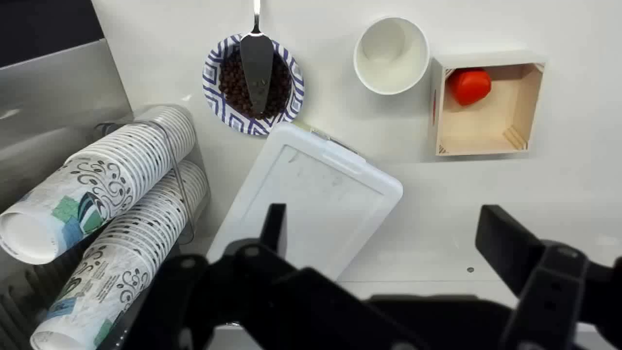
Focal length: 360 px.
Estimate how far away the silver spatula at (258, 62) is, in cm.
52.9
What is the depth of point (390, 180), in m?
0.48
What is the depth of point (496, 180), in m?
0.61
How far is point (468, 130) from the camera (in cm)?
55.5
